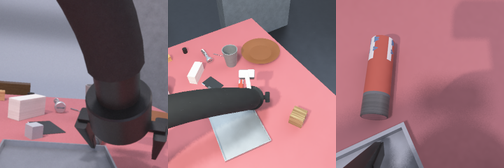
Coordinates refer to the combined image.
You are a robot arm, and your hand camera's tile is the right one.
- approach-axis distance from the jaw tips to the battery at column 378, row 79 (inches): 1
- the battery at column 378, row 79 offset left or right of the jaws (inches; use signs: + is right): -2
